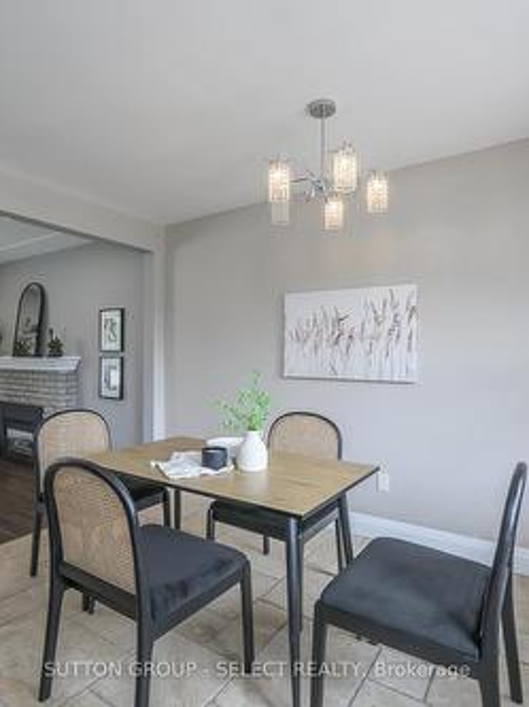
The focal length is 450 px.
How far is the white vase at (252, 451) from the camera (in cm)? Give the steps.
Endpoints: (252, 430), (252, 472)
Actual span ≈ 19.8 cm
Span in the image = 472 - 430 = 42 px
Distance = focal length × actual span / span in the image = 450 × 19.8 / 42 = 212.1 cm
